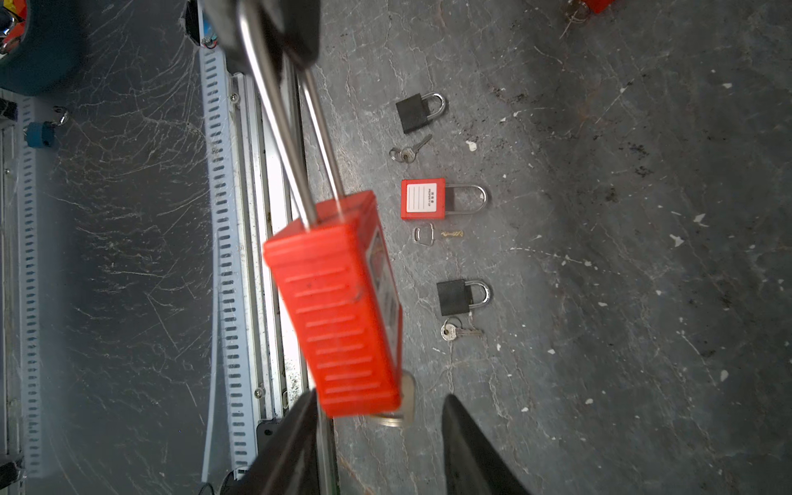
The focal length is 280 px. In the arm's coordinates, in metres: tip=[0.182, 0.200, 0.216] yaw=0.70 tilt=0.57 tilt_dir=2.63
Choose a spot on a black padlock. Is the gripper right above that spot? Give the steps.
Black padlock: at (416, 116)
Where the gripper would land: (418, 310)
Error right in the image ≈ 0.001 m
Error up in the image ≈ 0.195 m
Image right, in the arm's axes = (cos(yaw), sin(yaw)) = (cos(0.70), sin(0.70)) = (0.765, 0.644)
Image up, in the arm's axes = (-sin(yaw), cos(yaw)) = (-0.644, 0.765)
Move = error right × image right + error up × image up = 0.001 × (0.765, 0.644) + 0.195 × (-0.644, 0.765) = (-0.125, 0.150) m
Goal = tip + move = (0.182, 0.200) + (-0.125, 0.150) = (0.057, 0.350) m
Length of the move = √((-0.125)² + 0.150²) = 0.195 m
Lined up (within 0.02 m)? 0.195 ≥ 0.02, so no
